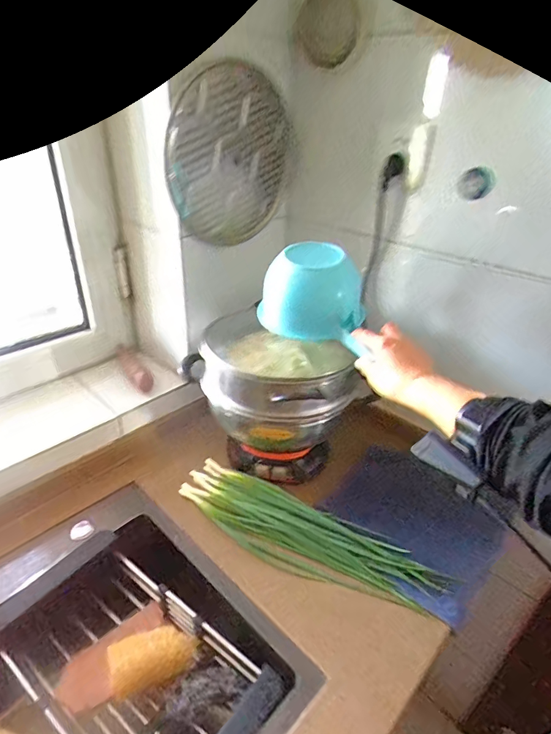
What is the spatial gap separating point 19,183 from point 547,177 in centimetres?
94.9

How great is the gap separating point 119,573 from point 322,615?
326 mm

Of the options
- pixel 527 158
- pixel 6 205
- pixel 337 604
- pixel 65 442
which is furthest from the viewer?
pixel 6 205

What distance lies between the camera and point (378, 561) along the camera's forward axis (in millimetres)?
628

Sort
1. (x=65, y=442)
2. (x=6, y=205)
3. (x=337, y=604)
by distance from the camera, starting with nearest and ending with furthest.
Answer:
(x=337, y=604) < (x=65, y=442) < (x=6, y=205)

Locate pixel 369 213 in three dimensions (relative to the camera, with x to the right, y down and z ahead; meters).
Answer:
(0.162, -0.266, 0.732)

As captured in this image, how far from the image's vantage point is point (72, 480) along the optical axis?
0.795 meters

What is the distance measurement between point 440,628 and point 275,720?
0.799 feet

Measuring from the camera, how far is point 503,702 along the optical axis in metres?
0.822

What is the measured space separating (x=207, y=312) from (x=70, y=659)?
57.4 cm

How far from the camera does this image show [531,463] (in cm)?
33.1

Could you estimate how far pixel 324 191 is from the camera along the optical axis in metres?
0.798

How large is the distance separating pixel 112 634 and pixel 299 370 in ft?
1.567

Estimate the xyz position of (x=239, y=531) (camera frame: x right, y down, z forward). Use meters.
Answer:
(-0.058, 0.260, 0.671)

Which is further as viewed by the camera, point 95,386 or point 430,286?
point 430,286

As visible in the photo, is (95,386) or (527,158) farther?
(95,386)

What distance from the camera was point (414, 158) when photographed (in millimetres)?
655

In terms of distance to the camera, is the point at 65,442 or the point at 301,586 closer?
the point at 301,586

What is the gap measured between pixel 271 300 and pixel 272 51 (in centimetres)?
47.4

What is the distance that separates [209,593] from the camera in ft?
1.990

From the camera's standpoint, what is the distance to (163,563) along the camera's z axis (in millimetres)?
649

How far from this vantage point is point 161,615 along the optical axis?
0.636 m

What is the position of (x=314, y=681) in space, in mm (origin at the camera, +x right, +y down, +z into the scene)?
(47, 378, 509)
